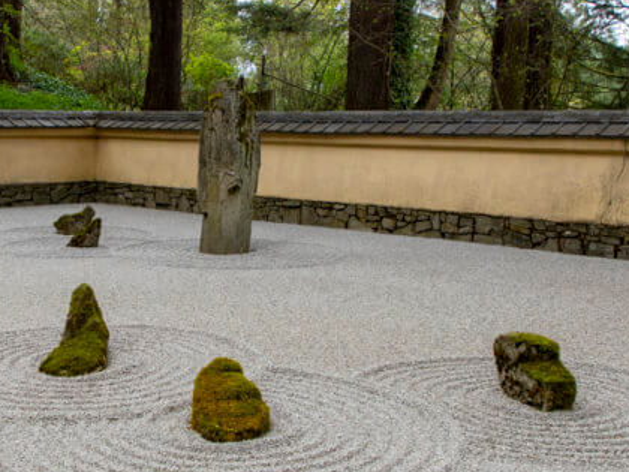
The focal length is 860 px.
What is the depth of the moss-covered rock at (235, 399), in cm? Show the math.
Edges: (226, 357), (226, 442)
True size ≈ 28.4 cm
Size in the image = 442 − 357 = 85 px
Distance = focal length × true size / size in the image = 860 × 28.4 / 85 = 287.3 cm
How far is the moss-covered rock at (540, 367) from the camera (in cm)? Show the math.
Edges: (497, 377), (574, 377)
True size ≈ 28.8 cm
Size in the image = 574 − 497 = 77 px
Distance = focal length × true size / size in the image = 860 × 28.8 / 77 = 321.7 cm
